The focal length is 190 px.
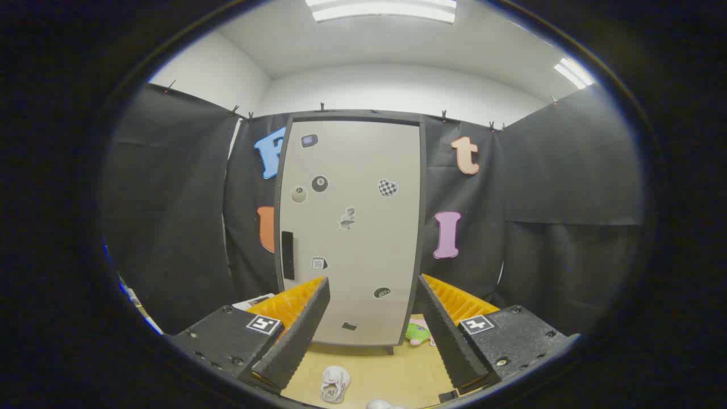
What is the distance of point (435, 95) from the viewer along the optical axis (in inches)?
38.60

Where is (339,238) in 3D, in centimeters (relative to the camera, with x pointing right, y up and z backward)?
(-6.4, -6.7, -40.6)

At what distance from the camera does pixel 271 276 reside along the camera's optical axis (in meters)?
0.949

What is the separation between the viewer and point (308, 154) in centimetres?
40.5

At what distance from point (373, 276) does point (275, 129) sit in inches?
48.08

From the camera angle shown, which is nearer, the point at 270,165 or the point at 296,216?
the point at 296,216

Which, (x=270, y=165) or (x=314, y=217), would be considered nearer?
(x=314, y=217)

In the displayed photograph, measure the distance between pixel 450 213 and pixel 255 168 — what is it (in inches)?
47.92

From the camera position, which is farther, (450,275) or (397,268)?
(450,275)

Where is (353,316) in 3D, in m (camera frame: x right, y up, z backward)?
(-0.039, -0.304, -0.402)

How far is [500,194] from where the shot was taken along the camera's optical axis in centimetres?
91.5

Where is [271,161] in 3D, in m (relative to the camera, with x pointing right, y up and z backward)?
(-0.627, 0.371, -1.038)

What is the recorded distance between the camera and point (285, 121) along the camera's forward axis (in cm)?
105.3

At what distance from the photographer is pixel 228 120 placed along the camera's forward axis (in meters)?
0.900

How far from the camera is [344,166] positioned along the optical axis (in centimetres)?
41.1

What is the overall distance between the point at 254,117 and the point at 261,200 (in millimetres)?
805

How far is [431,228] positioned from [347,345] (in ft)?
2.386

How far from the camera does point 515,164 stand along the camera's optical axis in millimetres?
892

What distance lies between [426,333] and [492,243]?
0.760 metres

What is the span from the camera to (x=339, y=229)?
1.334 ft

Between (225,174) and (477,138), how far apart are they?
5.486 feet
